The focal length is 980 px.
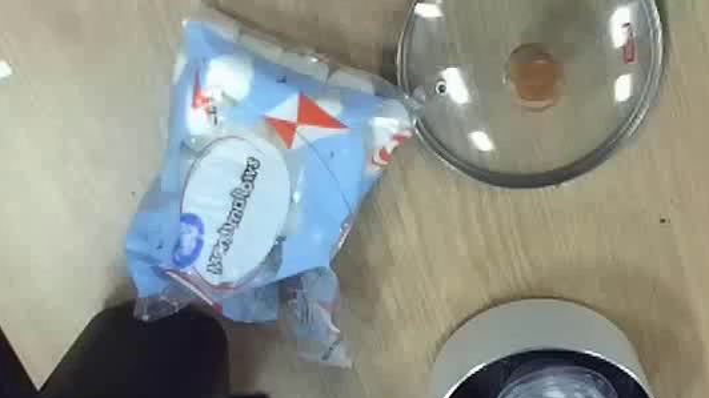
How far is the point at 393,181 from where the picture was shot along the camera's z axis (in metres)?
0.700

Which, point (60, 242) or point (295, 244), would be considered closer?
point (295, 244)

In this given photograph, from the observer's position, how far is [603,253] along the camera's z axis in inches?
28.03

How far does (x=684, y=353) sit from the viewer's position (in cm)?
73.9

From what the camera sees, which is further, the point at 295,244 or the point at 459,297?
the point at 459,297

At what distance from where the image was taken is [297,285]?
2.347 ft

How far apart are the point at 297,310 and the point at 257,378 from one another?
0.082 metres

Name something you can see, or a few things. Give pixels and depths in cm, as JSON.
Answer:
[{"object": "pot", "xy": [535, 326], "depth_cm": 67.6}]

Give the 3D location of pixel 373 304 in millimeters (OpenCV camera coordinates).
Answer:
(15, 80, 738)

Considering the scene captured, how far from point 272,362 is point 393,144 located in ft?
0.708

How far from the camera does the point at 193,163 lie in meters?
0.648

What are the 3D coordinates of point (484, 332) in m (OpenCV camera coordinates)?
(0.093, 0.096, 0.694)

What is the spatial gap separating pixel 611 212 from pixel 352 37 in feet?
0.723

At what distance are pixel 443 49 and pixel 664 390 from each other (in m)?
0.321

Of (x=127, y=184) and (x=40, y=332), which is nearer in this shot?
(x=127, y=184)

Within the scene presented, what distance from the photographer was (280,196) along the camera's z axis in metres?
0.642

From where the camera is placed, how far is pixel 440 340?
2.445 feet

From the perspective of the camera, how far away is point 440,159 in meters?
0.688
